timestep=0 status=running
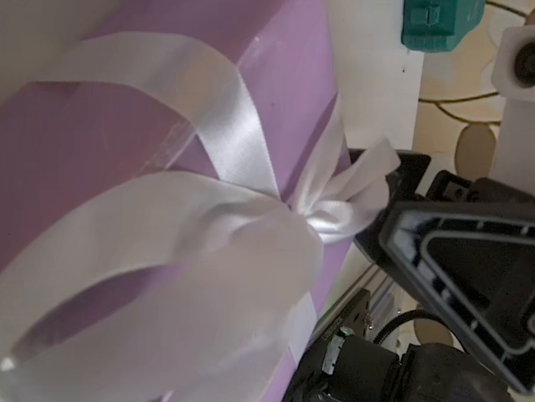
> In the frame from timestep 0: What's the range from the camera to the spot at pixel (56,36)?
Its depth is about 13.7 centimeters.
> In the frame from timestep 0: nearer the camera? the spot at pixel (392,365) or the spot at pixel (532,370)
The spot at pixel (532,370), I think.
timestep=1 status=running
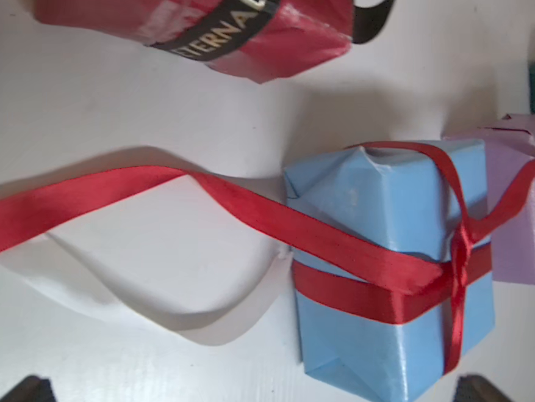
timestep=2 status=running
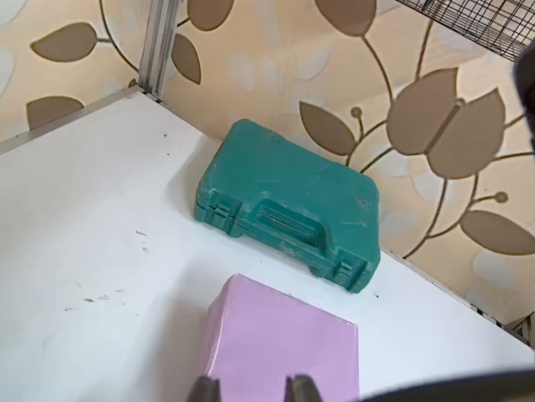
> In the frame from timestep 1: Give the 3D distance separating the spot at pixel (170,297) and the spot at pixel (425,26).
Around 32.9 centimeters, point to point.
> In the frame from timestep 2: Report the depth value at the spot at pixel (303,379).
9.3 centimeters from the camera.
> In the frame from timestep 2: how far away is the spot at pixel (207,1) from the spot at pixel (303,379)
About 65.3 centimeters apart.
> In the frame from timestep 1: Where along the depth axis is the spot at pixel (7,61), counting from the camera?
About 17.0 centimeters.
